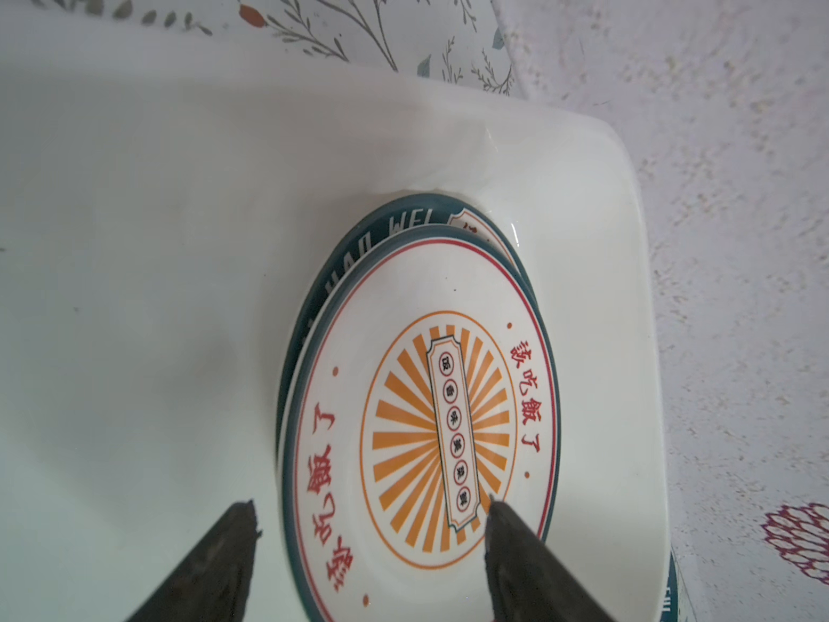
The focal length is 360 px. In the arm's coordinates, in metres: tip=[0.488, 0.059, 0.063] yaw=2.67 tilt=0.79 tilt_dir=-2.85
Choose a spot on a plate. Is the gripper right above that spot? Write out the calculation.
Plate: at (422, 423)
Spot straight below the gripper: (313, 487)
Offset right in the picture ≈ 0.051 m
Offset up in the picture ≈ 0.012 m
Picture right, in the arm's axes = (cos(yaw), sin(yaw)) = (cos(2.67), sin(2.67)) = (-0.891, 0.454)
Picture up, in the arm's axes = (-sin(yaw), cos(yaw)) = (-0.454, -0.891)
Move = offset right · picture right + offset up · picture up = 0.051 · (-0.891, 0.454) + 0.012 · (-0.454, -0.891) = (-0.051, 0.012) m
Target = tip + move = (0.488, 0.059) + (-0.051, 0.012) = (0.437, 0.071) m
Length of the move = √((-0.051)² + 0.012²) = 0.052 m
Lined up (within 0.02 m)? 0.052 ≥ 0.02, so no
